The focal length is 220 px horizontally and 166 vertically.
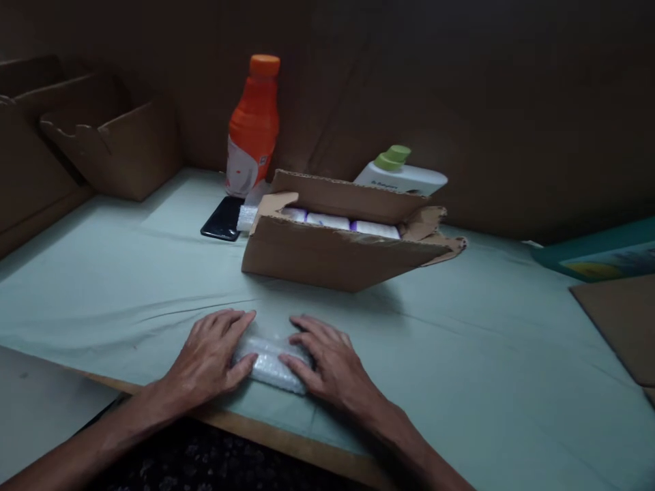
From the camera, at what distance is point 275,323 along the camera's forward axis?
0.328 meters

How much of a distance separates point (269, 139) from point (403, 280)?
1.424 feet

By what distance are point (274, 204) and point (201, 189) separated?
299 millimetres

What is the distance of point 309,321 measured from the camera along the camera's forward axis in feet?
1.113

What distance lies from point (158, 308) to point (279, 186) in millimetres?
308

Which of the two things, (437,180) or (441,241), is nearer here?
(441,241)

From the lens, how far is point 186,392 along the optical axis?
0.594 feet

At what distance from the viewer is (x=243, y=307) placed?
32.2 cm

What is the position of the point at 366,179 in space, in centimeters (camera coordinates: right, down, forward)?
(6.6, -16.8, 47.4)

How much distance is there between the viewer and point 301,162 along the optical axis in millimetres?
498

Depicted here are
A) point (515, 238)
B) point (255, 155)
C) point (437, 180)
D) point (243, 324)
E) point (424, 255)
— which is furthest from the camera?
point (515, 238)

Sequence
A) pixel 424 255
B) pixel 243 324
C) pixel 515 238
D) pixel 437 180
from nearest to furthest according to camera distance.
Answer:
pixel 243 324 < pixel 424 255 < pixel 437 180 < pixel 515 238

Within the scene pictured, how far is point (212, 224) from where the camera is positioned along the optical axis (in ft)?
1.300

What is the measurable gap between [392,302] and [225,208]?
40.5 cm

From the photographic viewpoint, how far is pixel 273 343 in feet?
0.978

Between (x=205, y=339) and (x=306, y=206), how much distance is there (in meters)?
0.282

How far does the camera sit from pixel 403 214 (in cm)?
38.2

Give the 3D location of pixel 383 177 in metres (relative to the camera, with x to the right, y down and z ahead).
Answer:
(0.093, -0.166, 0.470)

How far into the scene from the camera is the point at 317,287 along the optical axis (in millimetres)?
412

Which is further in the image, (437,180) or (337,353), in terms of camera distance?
(437,180)

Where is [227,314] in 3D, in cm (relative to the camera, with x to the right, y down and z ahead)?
(-13.3, 12.8, 27.3)

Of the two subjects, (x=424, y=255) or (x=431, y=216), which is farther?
(x=431, y=216)

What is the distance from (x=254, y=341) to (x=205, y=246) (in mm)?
232
